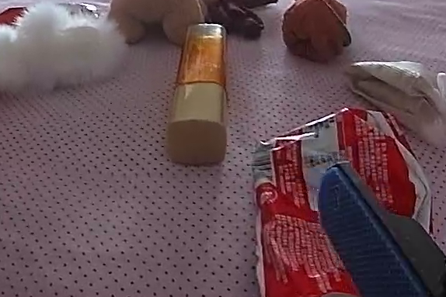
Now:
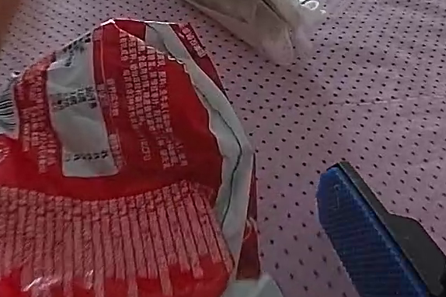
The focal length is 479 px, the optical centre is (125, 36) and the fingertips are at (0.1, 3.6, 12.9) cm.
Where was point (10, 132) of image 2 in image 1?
[271, 181]
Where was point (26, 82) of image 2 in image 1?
[283, 147]
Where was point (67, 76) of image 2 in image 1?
[317, 144]
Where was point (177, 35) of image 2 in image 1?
[386, 120]
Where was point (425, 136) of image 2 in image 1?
out of view
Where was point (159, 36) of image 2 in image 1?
[376, 120]
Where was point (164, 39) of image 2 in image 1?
[379, 123]
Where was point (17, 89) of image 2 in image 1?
[275, 152]
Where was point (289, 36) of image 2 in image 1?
[441, 124]
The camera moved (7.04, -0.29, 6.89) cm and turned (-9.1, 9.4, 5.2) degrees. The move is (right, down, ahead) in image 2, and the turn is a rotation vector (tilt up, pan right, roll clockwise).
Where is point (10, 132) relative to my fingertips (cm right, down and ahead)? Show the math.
Same point in image 1: (271, 181)
Lens distortion: too large to triangulate
Depth ≈ 14.3 cm
Right of the camera ≈ -3.6 cm
Down from the camera ≈ 3.0 cm
From the fingertips = (right, down, depth) − fingertips = (-3.6, 3.0, 14.3) − (0.1, 3.6, 12.9) = (-3.7, -0.6, 1.4) cm
Is that point where the fingertips would close? no
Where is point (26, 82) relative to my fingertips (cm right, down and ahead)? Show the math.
Same point in image 1: (283, 147)
Lens distortion: too large to triangulate
Depth ≈ 14.7 cm
Right of the camera = (x − centre x) × depth ÷ focal length = (26 − 125) × 14.7 ÷ 479 = -3.0 cm
Down from the camera = (y − centre y) × depth ÷ focal length = (82 − 36) × 14.7 ÷ 479 = 1.4 cm
From the fingertips = (right, down, depth) − fingertips = (-3.0, 1.4, 14.7) − (0.1, 3.6, 12.9) = (-3.1, -2.2, 1.8) cm
Is that point where the fingertips would close? no
